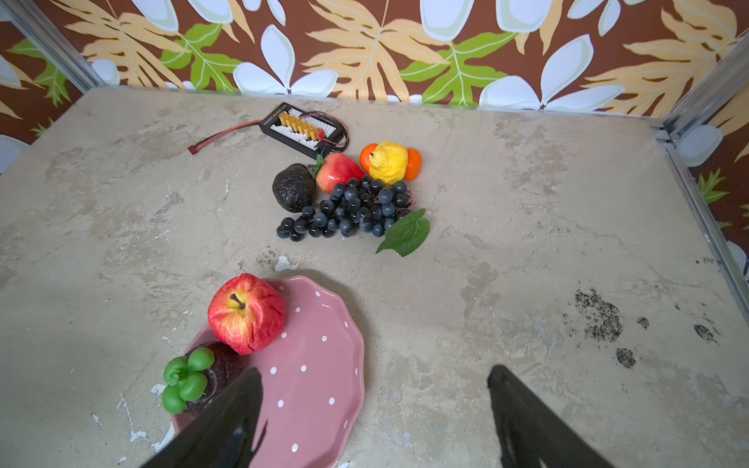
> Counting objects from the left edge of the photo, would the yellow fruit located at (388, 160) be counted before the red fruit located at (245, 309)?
no
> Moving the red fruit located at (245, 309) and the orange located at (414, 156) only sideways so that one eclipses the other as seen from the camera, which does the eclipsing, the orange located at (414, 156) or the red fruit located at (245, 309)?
the red fruit
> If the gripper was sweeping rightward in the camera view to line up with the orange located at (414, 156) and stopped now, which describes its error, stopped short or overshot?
stopped short
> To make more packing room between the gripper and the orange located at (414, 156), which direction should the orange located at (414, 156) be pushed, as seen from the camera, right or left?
right
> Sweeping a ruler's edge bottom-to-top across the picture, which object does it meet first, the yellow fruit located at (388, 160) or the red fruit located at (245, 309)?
the red fruit
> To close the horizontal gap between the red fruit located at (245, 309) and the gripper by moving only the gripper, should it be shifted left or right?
left
